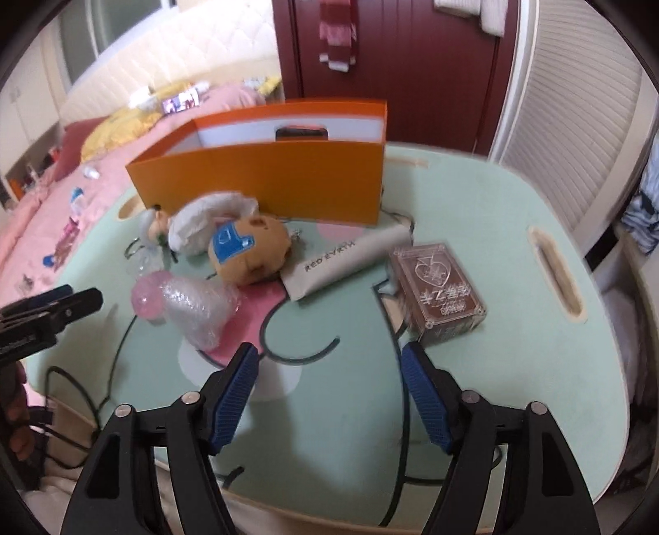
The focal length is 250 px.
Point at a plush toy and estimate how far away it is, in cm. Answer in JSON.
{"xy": [249, 255], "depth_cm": 13.5}
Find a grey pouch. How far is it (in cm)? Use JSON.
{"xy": [350, 263], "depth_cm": 14.8}
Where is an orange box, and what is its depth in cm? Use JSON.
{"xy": [264, 185], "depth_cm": 17.0}
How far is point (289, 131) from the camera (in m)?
0.172
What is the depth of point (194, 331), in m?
0.115
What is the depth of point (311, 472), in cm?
9.0
